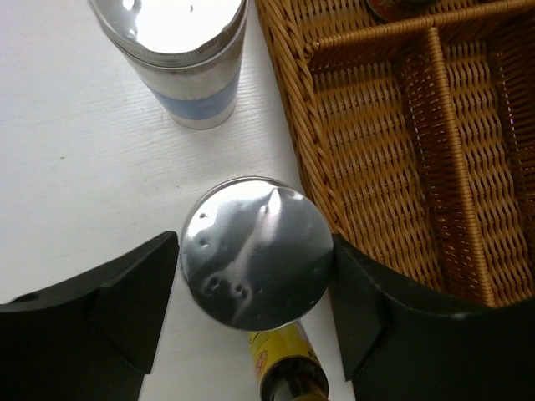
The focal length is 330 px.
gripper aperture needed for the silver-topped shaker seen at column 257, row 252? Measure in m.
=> 0.057 m.
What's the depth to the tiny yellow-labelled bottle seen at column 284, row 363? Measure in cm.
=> 17.0 cm.
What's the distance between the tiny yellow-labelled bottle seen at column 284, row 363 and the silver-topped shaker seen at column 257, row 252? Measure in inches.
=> 3.3 in.
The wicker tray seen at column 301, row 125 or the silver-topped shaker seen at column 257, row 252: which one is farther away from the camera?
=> The wicker tray.
